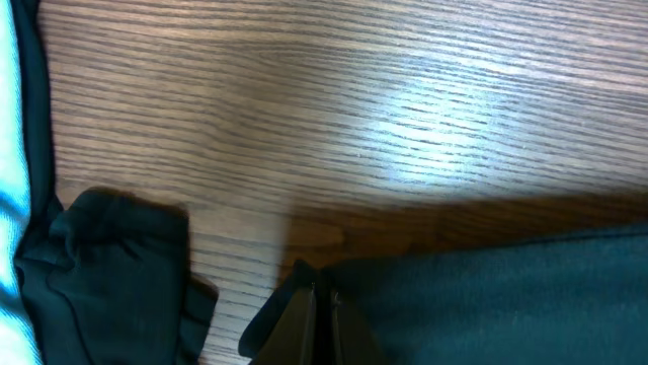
Tell me the distance from the viewpoint to the point at (455, 266). Use a full sentence.
Answer:
Along the camera's viewing axis, the point at (455, 266) is 16.3 centimetres out.
Looking at this photo, what's the depth of the point at (29, 349)? Use a full sentence.
Answer:
The scene depth at the point at (29, 349) is 15.3 centimetres.
Guess how far the point at (170, 304) is from the lens. Use a full sentence.
Answer:
The depth of the point at (170, 304) is 16.7 centimetres.
